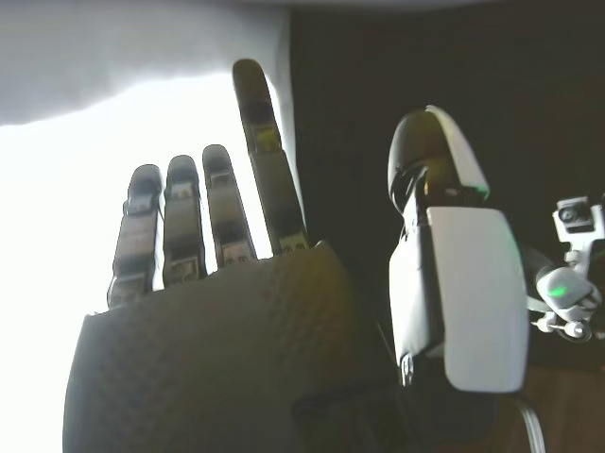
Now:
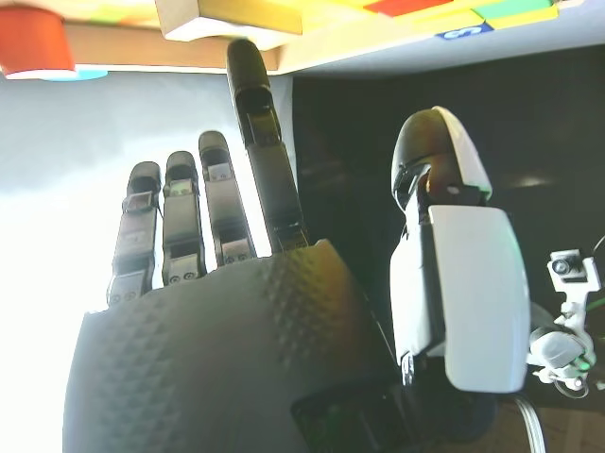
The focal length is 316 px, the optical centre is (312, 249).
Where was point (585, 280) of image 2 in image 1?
[592, 229]
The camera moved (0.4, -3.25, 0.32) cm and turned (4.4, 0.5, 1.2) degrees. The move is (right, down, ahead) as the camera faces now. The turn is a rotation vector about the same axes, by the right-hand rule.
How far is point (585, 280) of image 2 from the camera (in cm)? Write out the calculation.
Match in image 1: (592, 229)
Lens distortion: too large to triangulate
Depth ≈ 29.6 cm
